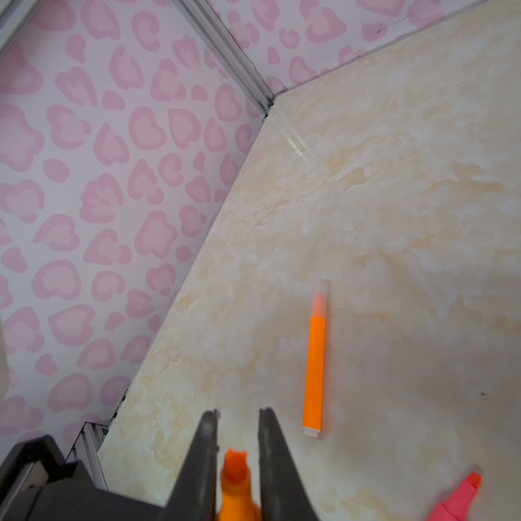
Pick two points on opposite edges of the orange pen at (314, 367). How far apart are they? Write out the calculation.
Physical size ≈ 13.7 cm
Opposite edges: (311, 435), (319, 284)
Apparent size = √((319 - 311)² + (435 - 284)²) = 151 px
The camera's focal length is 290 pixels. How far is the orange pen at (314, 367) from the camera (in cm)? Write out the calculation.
Depth = focal length × physical size / apparent size = 290 × 13.7 / 151 = 26.3 cm
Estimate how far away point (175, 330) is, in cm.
47.5
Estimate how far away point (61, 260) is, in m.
0.498
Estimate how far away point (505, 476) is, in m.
0.167
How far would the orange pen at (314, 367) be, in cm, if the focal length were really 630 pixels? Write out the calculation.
Depth = focal length × physical size / apparent size = 630 × 13.7 / 151 = 57.2 cm
